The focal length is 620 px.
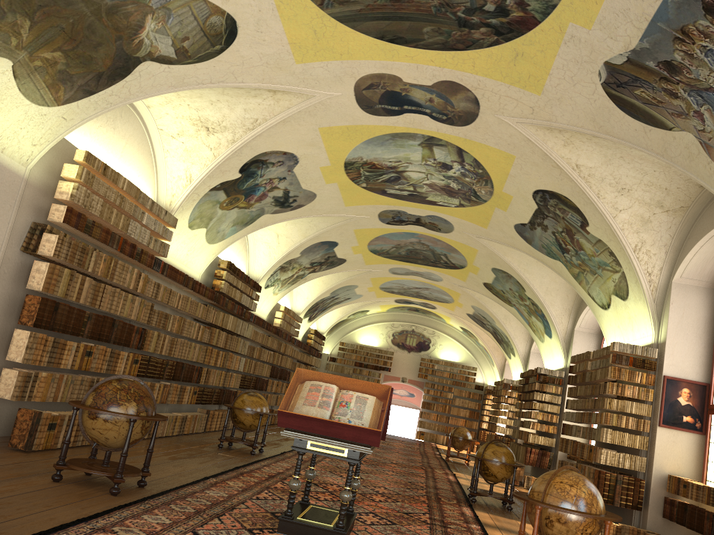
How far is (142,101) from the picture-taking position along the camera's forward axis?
12304 millimetres

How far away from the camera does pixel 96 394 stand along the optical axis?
7963 millimetres

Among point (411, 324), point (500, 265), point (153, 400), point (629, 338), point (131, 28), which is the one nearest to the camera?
point (153, 400)

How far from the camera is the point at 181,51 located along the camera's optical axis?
9813mm

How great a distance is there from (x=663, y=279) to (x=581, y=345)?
25.4 feet

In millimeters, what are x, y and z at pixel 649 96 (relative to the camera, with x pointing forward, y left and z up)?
(8716, -4124, 2588)

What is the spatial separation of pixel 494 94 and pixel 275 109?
172 inches

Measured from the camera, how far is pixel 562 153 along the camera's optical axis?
11.8 m

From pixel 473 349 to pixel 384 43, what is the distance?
29.7 m

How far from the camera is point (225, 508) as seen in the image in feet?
26.3

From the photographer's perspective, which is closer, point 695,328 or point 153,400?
point 153,400

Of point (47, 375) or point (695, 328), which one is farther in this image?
point (695, 328)

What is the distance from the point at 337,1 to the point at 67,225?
5.54 meters

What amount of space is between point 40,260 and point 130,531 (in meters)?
5.91

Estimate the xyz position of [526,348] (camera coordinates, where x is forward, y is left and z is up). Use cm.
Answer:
(2804, -767, -312)

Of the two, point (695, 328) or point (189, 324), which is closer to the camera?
point (695, 328)

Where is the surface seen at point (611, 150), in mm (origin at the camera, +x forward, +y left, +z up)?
(11139, -4592, 2340)

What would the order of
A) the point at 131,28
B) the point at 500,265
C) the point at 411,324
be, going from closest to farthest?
1. the point at 131,28
2. the point at 500,265
3. the point at 411,324

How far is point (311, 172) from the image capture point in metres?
15.6

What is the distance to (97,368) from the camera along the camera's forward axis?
1155 cm

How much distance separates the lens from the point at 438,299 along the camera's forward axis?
31.9 metres

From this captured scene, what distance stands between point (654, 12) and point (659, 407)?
25.4 feet

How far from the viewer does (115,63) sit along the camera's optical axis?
30.8ft
